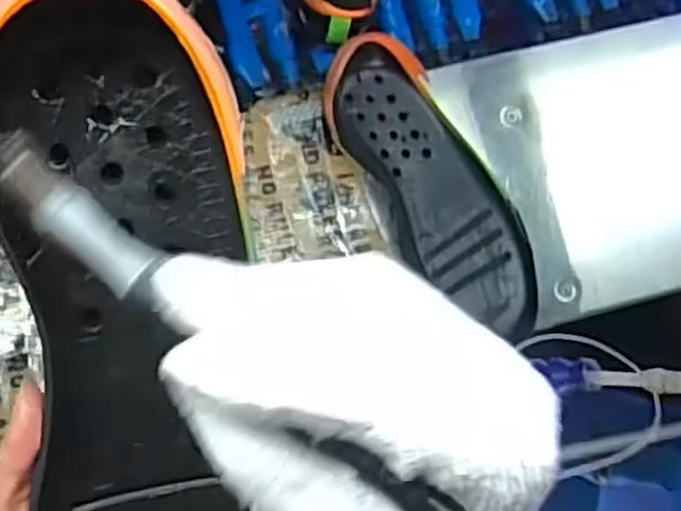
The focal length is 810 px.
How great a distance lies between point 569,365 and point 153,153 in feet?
1.265

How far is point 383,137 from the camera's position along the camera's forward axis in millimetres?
674

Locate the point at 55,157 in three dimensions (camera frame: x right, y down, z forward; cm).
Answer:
(-9.5, -3.2, 26.0)

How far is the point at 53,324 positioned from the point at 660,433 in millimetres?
474

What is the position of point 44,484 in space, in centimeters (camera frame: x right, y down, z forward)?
(-10.8, 8.4, 28.3)

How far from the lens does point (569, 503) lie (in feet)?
3.899

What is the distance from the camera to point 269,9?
0.719 metres

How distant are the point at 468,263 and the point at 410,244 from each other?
50 millimetres

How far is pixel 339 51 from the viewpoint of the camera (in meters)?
0.647

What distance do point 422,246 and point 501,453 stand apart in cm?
46.5

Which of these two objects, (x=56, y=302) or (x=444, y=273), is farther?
(x=444, y=273)

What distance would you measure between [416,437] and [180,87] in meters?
0.135

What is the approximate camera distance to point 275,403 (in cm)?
20.4

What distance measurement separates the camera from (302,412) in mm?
205

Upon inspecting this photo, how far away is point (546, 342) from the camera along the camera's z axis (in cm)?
61.5

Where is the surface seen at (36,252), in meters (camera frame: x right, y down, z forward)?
(-0.101, -0.001, 0.258)

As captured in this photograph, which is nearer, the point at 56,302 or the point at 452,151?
the point at 56,302

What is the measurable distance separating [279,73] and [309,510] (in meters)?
0.547

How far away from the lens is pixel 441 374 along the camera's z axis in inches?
9.18

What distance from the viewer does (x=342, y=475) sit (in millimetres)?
220
